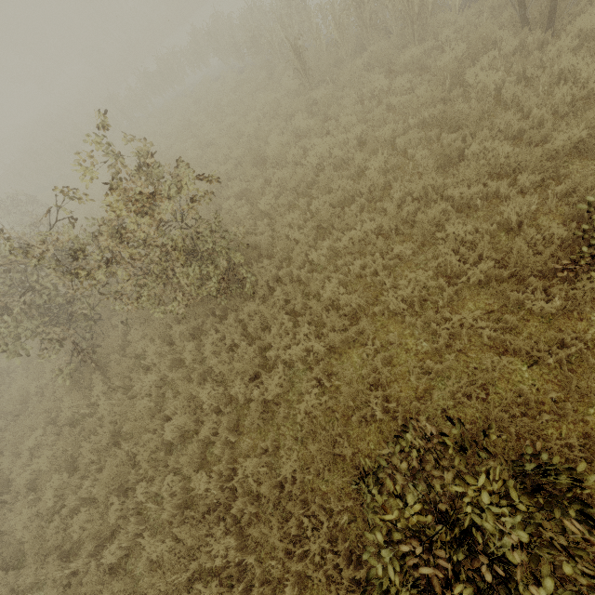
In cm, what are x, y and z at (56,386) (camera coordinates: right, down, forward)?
(-737, 271, 909)

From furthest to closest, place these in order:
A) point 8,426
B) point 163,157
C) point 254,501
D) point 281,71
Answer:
point 163,157 → point 281,71 → point 8,426 → point 254,501

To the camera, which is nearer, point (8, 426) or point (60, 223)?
point (8, 426)

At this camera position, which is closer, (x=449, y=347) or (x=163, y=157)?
(x=449, y=347)

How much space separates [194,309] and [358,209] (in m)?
4.65

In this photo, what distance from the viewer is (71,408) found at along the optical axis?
26.2 feet

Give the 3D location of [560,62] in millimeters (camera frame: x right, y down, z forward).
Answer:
(5487, -4904, 6215)

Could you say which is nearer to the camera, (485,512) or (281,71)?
(485,512)

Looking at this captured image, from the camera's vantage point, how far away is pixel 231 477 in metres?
5.55

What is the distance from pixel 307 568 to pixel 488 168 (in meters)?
7.79

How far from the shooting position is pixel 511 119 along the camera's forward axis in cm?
606

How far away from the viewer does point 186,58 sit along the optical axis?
18.7 m

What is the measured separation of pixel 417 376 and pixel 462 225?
9.66 feet

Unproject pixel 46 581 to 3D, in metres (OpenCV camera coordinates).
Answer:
(-4.89, 5.52, 5.78)

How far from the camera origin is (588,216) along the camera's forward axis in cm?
489

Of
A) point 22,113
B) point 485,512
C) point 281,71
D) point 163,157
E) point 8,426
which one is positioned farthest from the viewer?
point 22,113

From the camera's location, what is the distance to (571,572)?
1974 millimetres

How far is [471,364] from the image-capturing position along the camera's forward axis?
471 cm

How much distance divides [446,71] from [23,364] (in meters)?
15.8

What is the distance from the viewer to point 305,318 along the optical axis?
631 centimetres

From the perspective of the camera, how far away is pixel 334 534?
4.46 m

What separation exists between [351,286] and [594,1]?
866 cm

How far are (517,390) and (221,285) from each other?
550 cm
